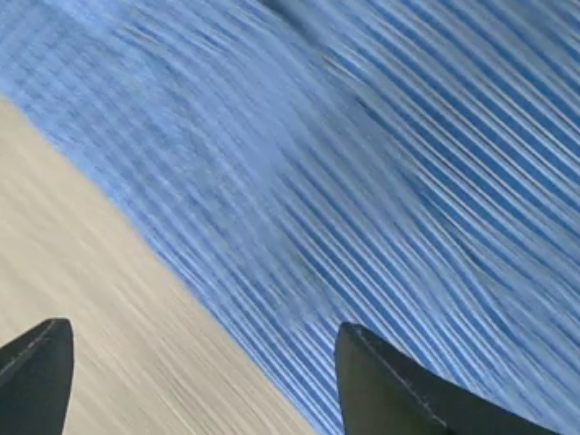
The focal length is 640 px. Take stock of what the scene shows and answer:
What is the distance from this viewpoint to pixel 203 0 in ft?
0.829

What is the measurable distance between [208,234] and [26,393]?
0.560 feet

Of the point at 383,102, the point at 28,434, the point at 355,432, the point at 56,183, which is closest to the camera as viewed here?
the point at 28,434

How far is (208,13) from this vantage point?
0.254m

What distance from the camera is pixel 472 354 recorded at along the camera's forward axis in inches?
10.32

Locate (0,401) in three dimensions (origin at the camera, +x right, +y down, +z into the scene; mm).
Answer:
(-45, 28, 93)

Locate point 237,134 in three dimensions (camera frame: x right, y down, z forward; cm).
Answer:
(-2.2, -3.4, 26.5)

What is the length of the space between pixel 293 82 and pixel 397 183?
0.056m

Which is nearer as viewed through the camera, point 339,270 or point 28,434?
point 28,434

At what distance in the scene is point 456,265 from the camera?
0.837 feet

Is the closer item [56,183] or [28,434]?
[28,434]

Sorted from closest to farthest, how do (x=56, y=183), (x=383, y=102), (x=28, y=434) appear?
(x=28, y=434) → (x=383, y=102) → (x=56, y=183)

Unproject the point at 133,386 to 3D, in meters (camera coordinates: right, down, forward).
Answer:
(-0.083, 0.089, 0.326)

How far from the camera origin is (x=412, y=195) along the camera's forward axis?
0.253 metres

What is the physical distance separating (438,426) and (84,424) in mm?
301

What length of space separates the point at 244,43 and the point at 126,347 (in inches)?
6.48

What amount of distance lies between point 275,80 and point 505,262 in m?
0.111

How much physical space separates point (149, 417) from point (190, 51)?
7.45 inches

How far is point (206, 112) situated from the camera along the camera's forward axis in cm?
26.6

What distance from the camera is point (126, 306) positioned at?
31.4 centimetres

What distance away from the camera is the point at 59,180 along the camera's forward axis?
306mm

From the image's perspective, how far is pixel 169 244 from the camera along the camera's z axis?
0.925ft

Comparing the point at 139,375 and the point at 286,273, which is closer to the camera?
the point at 286,273
